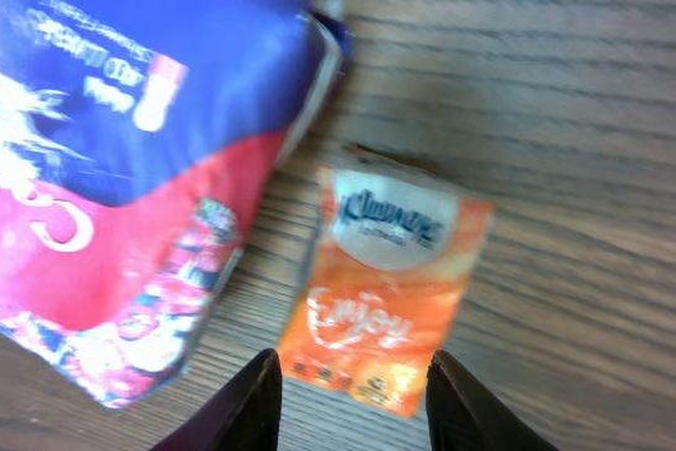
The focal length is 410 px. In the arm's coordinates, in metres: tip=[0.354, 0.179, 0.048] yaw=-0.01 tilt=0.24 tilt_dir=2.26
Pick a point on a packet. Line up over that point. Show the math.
Packet: at (407, 223)
Spot straight below the gripper: (364, 324)
Gap right in the picture ≈ 0.011 m
Gap up in the picture ≈ 0.030 m
Picture right, in the arm's axes = (cos(yaw), sin(yaw)) = (cos(-0.01), sin(-0.01)) = (1.000, -0.010)
Picture up, in the arm's axes = (-sin(yaw), cos(yaw)) = (0.010, 1.000)
Move = gap right × picture right + gap up × picture up = 0.011 × (1.000, -0.010) + 0.030 × (0.010, 1.000) = (0.011, 0.030) m
Goal = tip + move = (0.354, 0.179) + (0.011, 0.030) = (0.365, 0.209) m
Length of the move = √(0.011² + 0.030²) = 0.032 m
Lined up before the move (within 0.02 m)? 0.032 ≥ 0.02, so no
